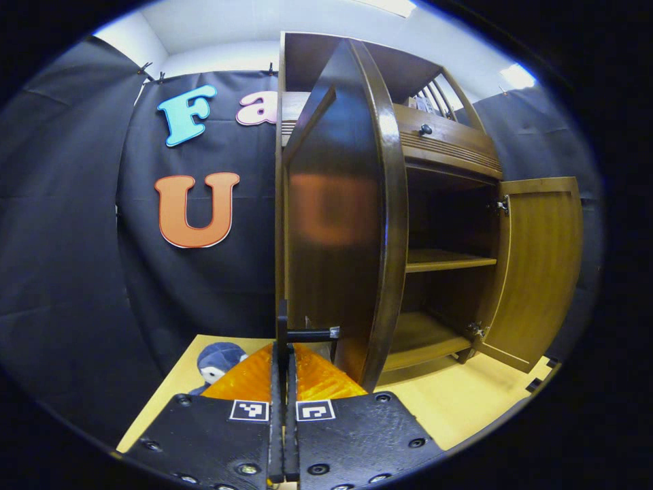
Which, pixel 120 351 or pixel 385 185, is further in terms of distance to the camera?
pixel 120 351

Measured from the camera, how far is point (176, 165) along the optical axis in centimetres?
59.0

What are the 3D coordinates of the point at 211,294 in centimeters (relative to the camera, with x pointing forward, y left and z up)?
(65.5, 38.9, -19.5)

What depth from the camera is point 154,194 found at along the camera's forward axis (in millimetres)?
559

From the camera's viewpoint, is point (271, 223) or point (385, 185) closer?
point (385, 185)

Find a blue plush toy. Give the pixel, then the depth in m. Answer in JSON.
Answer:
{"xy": [218, 361], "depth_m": 0.262}

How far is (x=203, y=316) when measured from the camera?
65.0cm

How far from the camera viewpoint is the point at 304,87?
596 mm

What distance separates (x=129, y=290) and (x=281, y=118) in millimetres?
790

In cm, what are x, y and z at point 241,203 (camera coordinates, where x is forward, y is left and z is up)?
(67.0, 27.9, 15.8)

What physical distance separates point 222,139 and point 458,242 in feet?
2.92

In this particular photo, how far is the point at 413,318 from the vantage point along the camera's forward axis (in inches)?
26.77

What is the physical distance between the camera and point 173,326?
613mm

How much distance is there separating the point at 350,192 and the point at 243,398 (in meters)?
0.14

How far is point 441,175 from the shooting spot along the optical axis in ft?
1.34

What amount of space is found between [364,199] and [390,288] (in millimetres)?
59

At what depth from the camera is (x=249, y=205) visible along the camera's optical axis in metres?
0.68

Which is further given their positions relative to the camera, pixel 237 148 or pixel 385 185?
pixel 237 148
